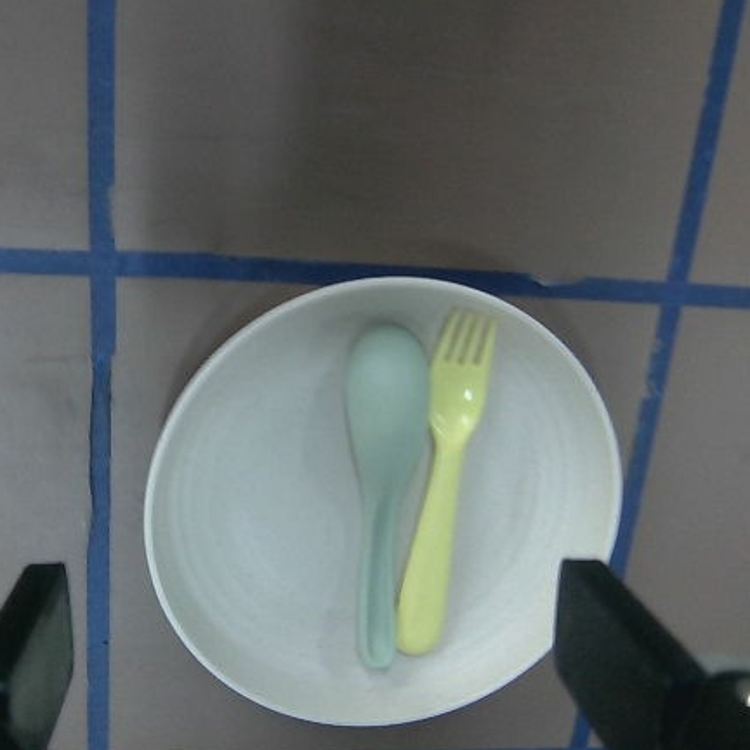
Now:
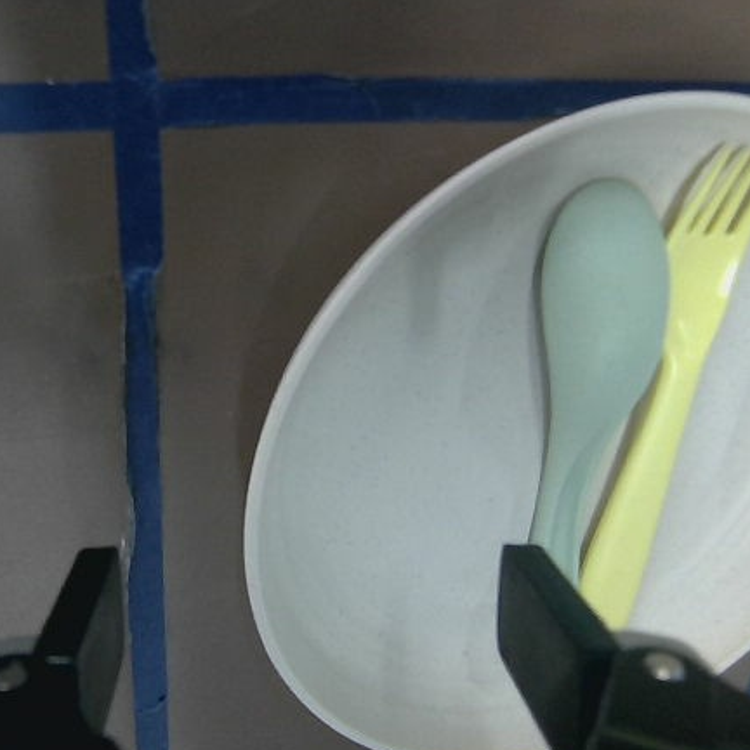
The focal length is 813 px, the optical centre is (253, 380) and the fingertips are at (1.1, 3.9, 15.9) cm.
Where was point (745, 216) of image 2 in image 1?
[483, 355]
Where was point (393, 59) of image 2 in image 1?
[251, 247]
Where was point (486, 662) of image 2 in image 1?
[333, 653]
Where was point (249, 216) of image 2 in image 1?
[165, 328]
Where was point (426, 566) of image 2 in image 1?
[286, 572]
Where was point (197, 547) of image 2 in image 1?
[131, 537]
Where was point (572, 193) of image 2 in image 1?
[368, 330]
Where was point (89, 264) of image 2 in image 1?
[73, 349]
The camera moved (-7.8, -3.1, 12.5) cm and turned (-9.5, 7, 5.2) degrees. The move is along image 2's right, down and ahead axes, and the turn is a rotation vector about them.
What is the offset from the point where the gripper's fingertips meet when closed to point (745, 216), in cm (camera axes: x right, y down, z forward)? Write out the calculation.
In image 1: (483, 355)
Lens distortion: small
With the camera's turn undone = (483, 355) rotated by (9.5, -7, -5.2) degrees = (373, 204)
Disparity in x = 373 − 745 = -372 px
Pixels from centre = 373 − 253 = 120 px
Depth = (focal length × move right − pixels from centre × move ahead) ÷ disparity = (813 × (-7.8) − 120 × 12.5) ÷ (-372) = (-6341.4 − 1500) ÷ (-372) = -7841.4 ÷ (-372) = 21.1 cm
Right of the camera = (x − centre x) × depth ÷ focal length = (745 − 253) × 21.1 ÷ 813 = 12.8 cm
Down from the camera = (y − centre y) × depth ÷ focal length = (216 − 380) × 21.1 ÷ 813 = -4.3 cm
Offset = (right, down, depth) − fingertips = (12.8, -4.3, 21.1) − (1.1, 3.9, 15.9) = (11.7, -8.2, 5.2) cm
Between the fingers? no
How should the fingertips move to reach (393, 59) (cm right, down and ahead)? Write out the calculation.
In image 1: (251, 247)
Lens distortion: small
With the camera's turn undone = (251, 247) rotated by (9.5, -7, -5.2) degrees = (130, 107)
Disparity in x = 130 − 393 = -263 px
Pixels from centre = 130 − 253 = -123 px
Depth = (focal length × move right − pixels from centre × move ahead) ÷ disparity = (813 × (-7.8) − (-123) × 12.5) ÷ (-263) = (-6341.4 − (-1537.5)) ÷ (-263) = -4803.9 ÷ (-263) = 18.3 cm
Right of the camera = (x − centre x) × depth ÷ focal length = (393 − 253) × 18.3 ÷ 813 = 3.2 cm
Down from the camera = (y − centre y) × depth ÷ focal length = (59 − 380) × 18.3 ÷ 813 = -7.2 cm
Offset = (right, down, depth) − fingertips = (3.2, -7.2, 18.3) − (1.1, 3.9, 15.9) = (2.1, -11.1, 2.4) cm
Between the fingers? no
